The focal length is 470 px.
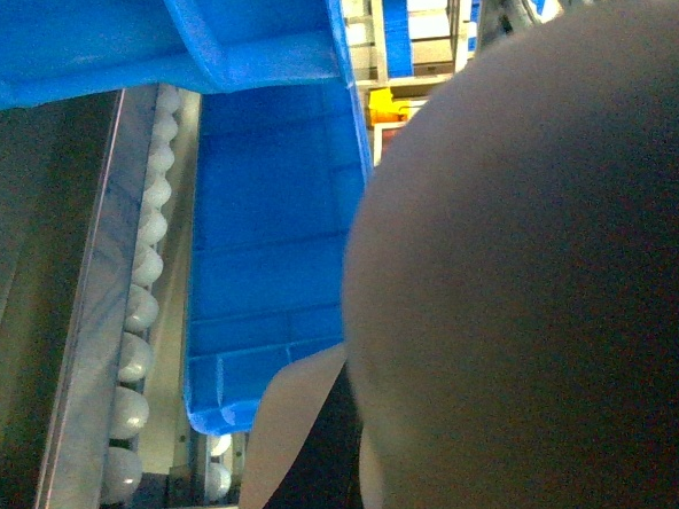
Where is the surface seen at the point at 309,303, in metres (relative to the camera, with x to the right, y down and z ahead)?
(-0.022, 0.036, 0.340)

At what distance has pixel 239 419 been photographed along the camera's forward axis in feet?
1.031

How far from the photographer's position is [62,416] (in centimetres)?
25.8

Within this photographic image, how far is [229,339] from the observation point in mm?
329

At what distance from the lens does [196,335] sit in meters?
0.328

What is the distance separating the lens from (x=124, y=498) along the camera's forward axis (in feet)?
0.802

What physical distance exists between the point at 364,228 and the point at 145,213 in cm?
32.9

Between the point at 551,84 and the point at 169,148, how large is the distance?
1.297ft

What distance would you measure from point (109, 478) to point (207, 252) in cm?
17.7

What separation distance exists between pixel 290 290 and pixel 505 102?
0.993 ft

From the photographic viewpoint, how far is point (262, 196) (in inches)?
15.81

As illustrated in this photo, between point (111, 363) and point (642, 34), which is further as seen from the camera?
point (111, 363)

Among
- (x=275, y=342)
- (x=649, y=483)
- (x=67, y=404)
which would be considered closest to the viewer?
(x=649, y=483)

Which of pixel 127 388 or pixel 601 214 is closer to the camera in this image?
pixel 601 214

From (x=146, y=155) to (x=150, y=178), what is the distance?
0.068ft

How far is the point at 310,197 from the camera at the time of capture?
397mm

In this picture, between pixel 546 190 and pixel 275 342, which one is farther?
pixel 275 342

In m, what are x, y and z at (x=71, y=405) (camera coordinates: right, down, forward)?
(-0.149, 0.084, 0.257)

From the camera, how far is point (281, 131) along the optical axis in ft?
1.447

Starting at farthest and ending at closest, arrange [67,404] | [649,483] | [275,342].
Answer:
[275,342]
[67,404]
[649,483]

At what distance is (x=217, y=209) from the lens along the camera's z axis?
0.395 meters

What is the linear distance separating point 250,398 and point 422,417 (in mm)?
273

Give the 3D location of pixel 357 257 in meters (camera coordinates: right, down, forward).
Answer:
(0.002, 0.000, 0.061)
